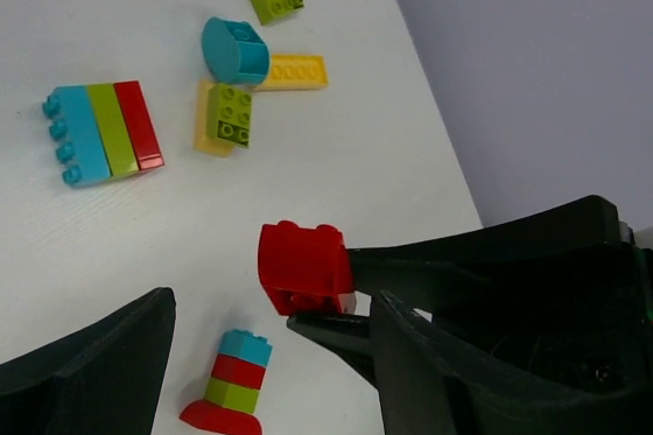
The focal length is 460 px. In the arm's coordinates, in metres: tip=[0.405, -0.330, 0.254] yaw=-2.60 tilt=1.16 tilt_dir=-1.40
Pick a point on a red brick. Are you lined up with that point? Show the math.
Red brick: pixel (302, 266)
Where the gripper would land if lowered vertically: (74, 305)
Error right in the picture ≈ 0.020 m
Error up in the picture ≈ 0.012 m
Picture right, in the arm's axes = (cos(yaw), sin(yaw)) = (cos(-2.60), sin(-2.60)) = (-0.857, -0.516)
Picture up, in the arm's axes = (-sin(yaw), cos(yaw)) = (0.516, -0.857)
Move = error right · picture right + error up · picture up = 0.020 · (-0.857, -0.516) + 0.012 · (0.516, -0.857) = (-0.011, -0.021) m
Goal = tip + move = (0.405, -0.330) + (-0.011, -0.021) = (0.394, -0.351) m
Length of the move = √((-0.011)² + (-0.021)²) = 0.024 m
Lined up (within 0.02 m)? 0.024 ≥ 0.02, so no
